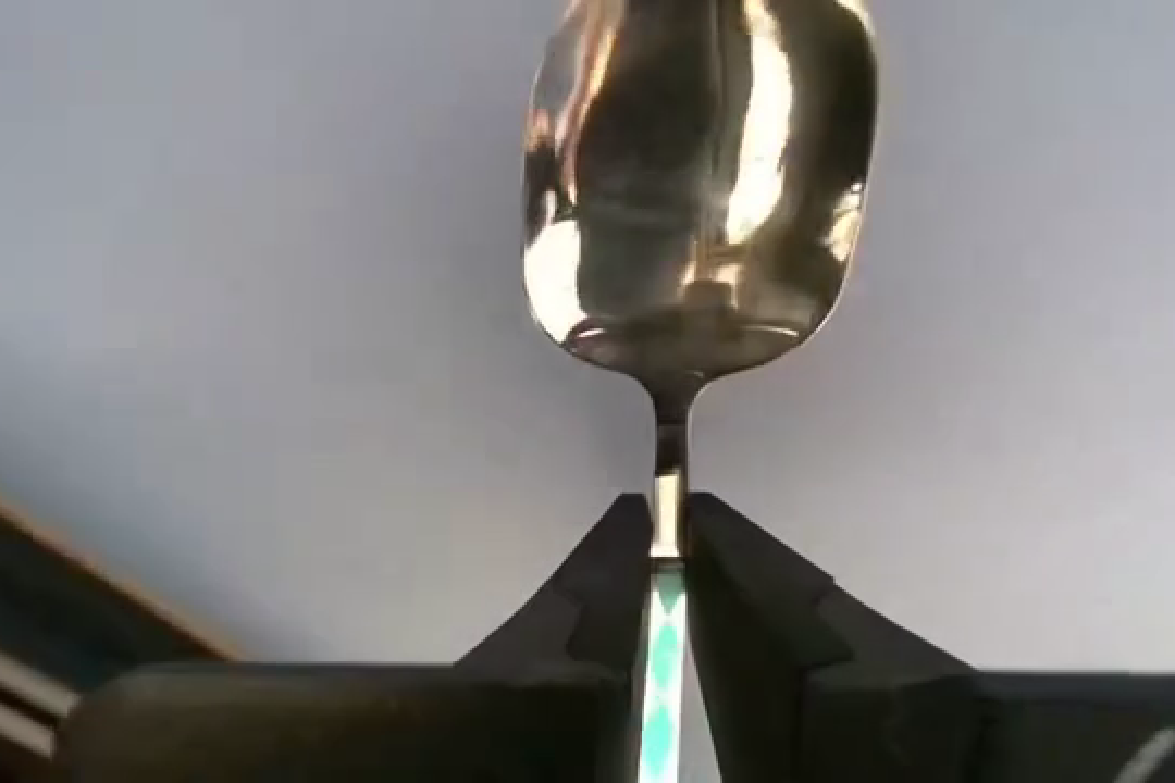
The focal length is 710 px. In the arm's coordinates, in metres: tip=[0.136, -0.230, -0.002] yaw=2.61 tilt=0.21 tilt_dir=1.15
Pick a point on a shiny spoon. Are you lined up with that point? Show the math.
Shiny spoon: at (697, 183)
Where the gripper would land: (659, 514)
Offset right in the picture: about 0.003 m
Offset up in the picture: about 0.050 m
Picture right, in the arm's axes = (cos(yaw), sin(yaw)) = (cos(2.61), sin(2.61)) = (-0.862, 0.507)
Picture up, in the arm's axes = (-sin(yaw), cos(yaw)) = (-0.507, -0.862)
Move = offset right * picture right + offset up * picture up = 0.003 * (-0.862, 0.507) + 0.050 * (-0.507, -0.862) = (-0.028, -0.042) m
New position = tip + move = (0.136, -0.230) + (-0.028, -0.042) = (0.108, -0.272) m
Length of the move = sqrt((-0.028)^2 + (-0.042)^2) = 0.050 m
Lined up (within 0.02 m)? 0.050 >= 0.02, so no
